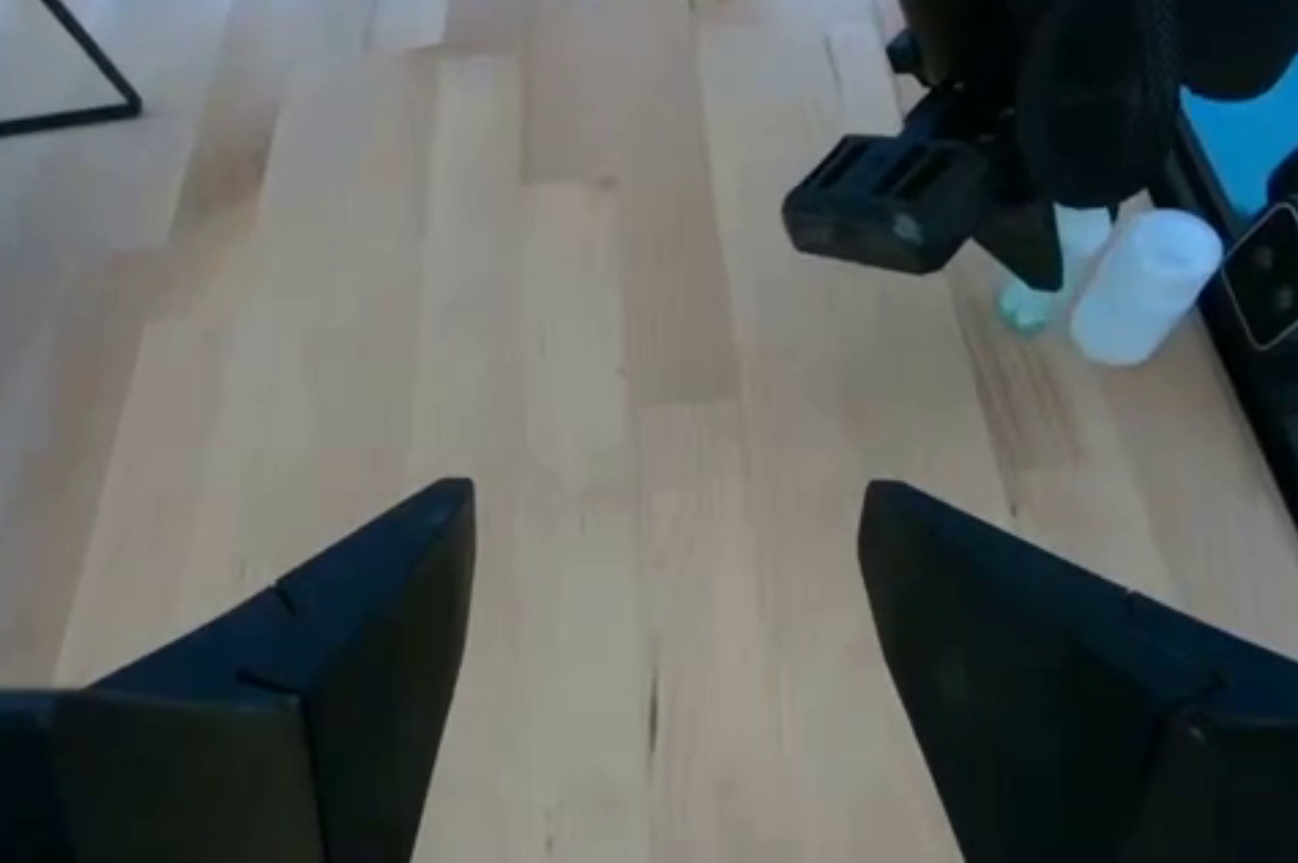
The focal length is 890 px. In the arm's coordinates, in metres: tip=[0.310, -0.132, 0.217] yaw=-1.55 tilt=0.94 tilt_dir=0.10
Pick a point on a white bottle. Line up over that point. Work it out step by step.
White bottle: at (1165, 252)
Where the gripper would land: (690, 803)
Gap right in the picture: about 0.176 m
Gap up in the picture: about 0.160 m
Picture right, in the arm's axes = (cos(yaw), sin(yaw)) = (cos(-1.55), sin(-1.55)) = (0.021, -1.000)
Picture up, in the arm's axes = (-sin(yaw), cos(yaw)) = (1.000, 0.021)
Move = gap right * picture right + gap up * picture up = 0.176 * (0.021, -1.000) + 0.160 * (1.000, 0.021) = (0.164, -0.173) m
Target = tip + move = (0.310, -0.132) + (0.164, -0.173) = (0.474, -0.305) m
Distance to move = sqrt(0.164^2 + (-0.173)^2) = 0.238 m
Lined up before the move (within 0.02 m)? 0.238 >= 0.02, so no
